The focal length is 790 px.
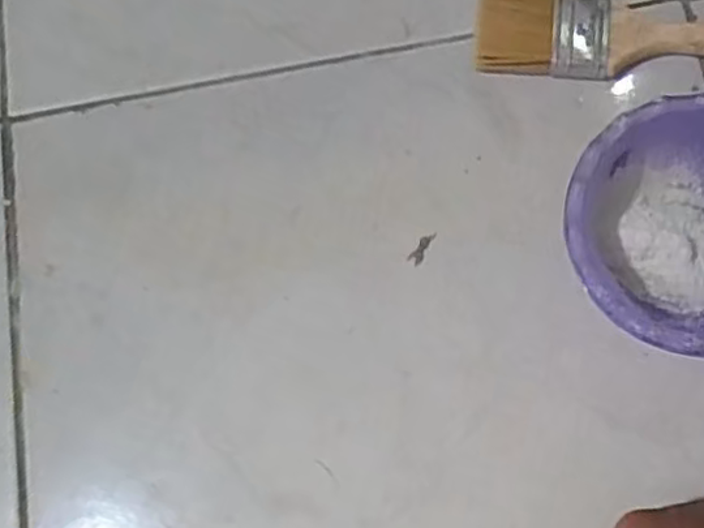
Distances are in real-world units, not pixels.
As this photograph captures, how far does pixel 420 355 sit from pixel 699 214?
0.560ft

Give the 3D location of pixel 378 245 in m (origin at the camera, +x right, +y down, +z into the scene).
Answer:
(0.016, -0.010, 0.444)

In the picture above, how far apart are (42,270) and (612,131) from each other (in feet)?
1.040

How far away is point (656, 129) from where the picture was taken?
38.5 centimetres

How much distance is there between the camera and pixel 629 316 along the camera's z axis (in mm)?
352

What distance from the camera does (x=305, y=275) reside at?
0.445m

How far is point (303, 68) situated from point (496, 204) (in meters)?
0.141

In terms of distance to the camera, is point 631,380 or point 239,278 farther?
point 239,278

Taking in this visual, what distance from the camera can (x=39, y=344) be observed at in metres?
0.460

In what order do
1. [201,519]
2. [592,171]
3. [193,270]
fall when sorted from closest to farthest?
[592,171]
[201,519]
[193,270]

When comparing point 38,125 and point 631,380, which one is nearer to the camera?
point 631,380

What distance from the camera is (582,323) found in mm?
414

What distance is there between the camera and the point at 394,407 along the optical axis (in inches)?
16.24

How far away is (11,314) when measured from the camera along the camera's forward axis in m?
0.468

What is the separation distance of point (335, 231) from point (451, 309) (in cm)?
7.9

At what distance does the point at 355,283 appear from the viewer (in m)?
0.439

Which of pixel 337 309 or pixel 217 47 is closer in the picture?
pixel 337 309

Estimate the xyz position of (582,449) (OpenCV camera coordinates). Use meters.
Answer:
(0.117, 0.095, 0.390)

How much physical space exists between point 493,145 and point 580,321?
4.36 inches

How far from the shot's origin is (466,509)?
392 millimetres

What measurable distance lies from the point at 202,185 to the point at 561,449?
0.808 ft

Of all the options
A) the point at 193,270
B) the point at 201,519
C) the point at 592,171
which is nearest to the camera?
the point at 592,171

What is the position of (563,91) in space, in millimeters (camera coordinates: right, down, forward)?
(121, -99, 446)
